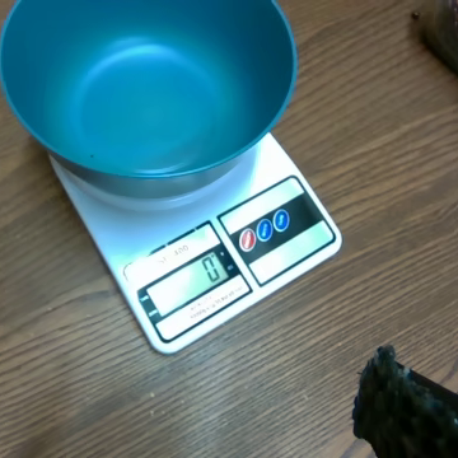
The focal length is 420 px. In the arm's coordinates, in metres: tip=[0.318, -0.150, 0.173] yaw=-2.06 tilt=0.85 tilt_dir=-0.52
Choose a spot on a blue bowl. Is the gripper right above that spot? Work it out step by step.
Blue bowl: pixel (148, 82)
Spot straight below the gripper: (157, 394)
Error right in the picture ≈ -0.011 m
Error up in the picture ≈ 0.206 m
Picture right, in the arm's axes = (cos(yaw), sin(yaw)) = (cos(-2.06), sin(-2.06)) = (-0.470, -0.883)
Picture up, in the arm's axes = (-sin(yaw), cos(yaw)) = (0.883, -0.470)
Move = error right · picture right + error up · picture up = -0.011 · (-0.470, -0.883) + 0.206 · (0.883, -0.470) = (0.187, -0.087) m
New position = tip + move = (0.318, -0.150) + (0.187, -0.087) = (0.505, -0.237) m
Distance to move = √(0.187² + (-0.087)²) = 0.206 m
Lined up (within 0.02 m)? 0.206 ≥ 0.02, so no
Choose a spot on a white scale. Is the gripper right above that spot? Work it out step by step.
White scale: pixel (204, 248)
Spot straight below the gripper: (157, 394)
Error right in the picture ≈ 0.029 m
Error up in the picture ≈ 0.090 m
Picture right, in the arm's axes = (cos(yaw), sin(yaw)) = (cos(-2.06), sin(-2.06)) = (-0.470, -0.883)
Picture up, in the arm's axes = (-sin(yaw), cos(yaw)) = (0.883, -0.470)
Move = error right · picture right + error up · picture up = 0.029 · (-0.470, -0.883) + 0.090 · (0.883, -0.470) = (0.066, -0.068) m
New position = tip + move = (0.318, -0.150) + (0.066, -0.068) = (0.384, -0.218) m
Distance to move = √(0.066² + (-0.068)²) = 0.095 m
Lined up (within 0.02 m)? 0.095 ≥ 0.02, so no
